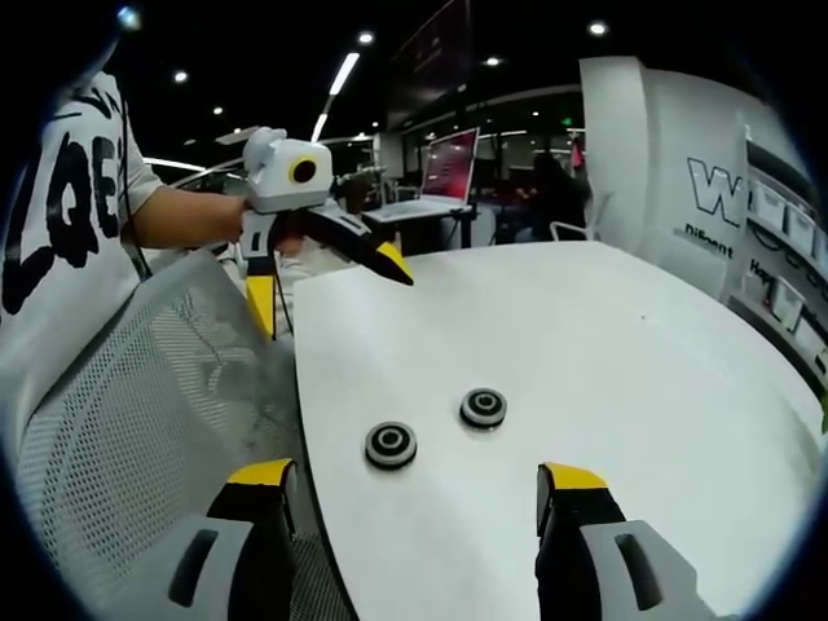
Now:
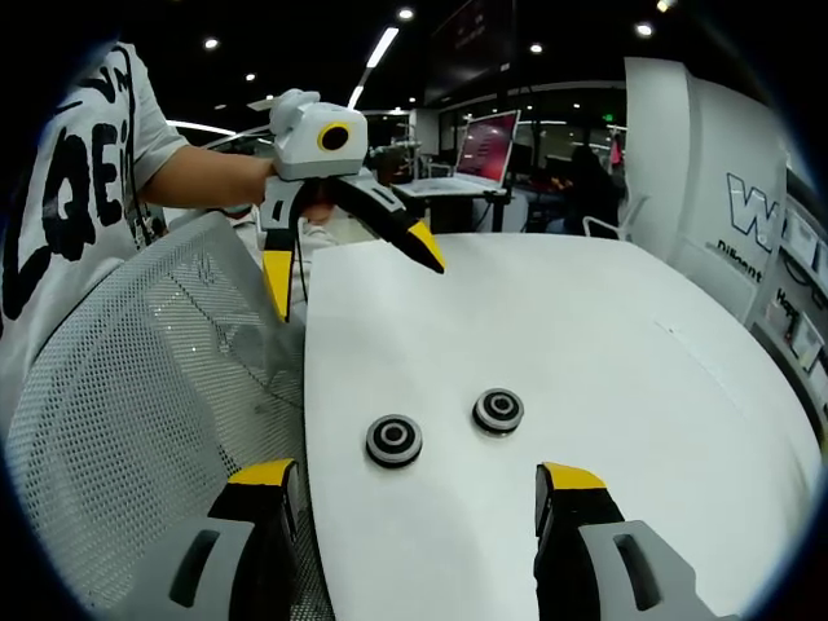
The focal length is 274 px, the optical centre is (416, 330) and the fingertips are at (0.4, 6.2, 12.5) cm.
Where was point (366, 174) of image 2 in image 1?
[332, 204]
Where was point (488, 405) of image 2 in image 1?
[473, 404]
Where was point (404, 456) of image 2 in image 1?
[401, 458]
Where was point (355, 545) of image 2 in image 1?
[364, 544]
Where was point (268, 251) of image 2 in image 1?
[251, 277]
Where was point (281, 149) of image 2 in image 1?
[256, 184]
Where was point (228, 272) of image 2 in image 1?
[216, 306]
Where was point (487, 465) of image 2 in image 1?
[478, 458]
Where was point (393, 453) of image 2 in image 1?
[391, 455]
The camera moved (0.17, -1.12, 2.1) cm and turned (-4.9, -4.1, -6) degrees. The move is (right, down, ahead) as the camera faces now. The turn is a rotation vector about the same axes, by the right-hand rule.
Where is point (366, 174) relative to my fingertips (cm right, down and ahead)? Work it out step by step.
In image 1: (332, 204)
Lens distortion: too large to triangulate
Depth by eye ≈ 22.4 cm
Right of the camera ≈ -4.7 cm
Down from the camera ≈ -14.7 cm
From the fingertips = (right, down, depth) - fingertips = (-4.7, -14.7, 22.4) - (0.4, 6.2, 12.5) = (-5.1, -20.9, 9.9) cm
Is that point where the fingertips would close? no
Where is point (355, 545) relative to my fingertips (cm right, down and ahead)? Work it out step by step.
In image 1: (364, 544)
Lens distortion: too large to triangulate
Depth by eye ≈ 13.8 cm
Right of the camera ≈ -4.1 cm
Down from the camera ≈ 14.3 cm
From the fingertips = (right, down, depth) - fingertips = (-4.1, 14.3, 13.8) - (0.4, 6.2, 12.5) = (-4.5, 8.1, 1.3) cm
Is that point where the fingertips would close? no
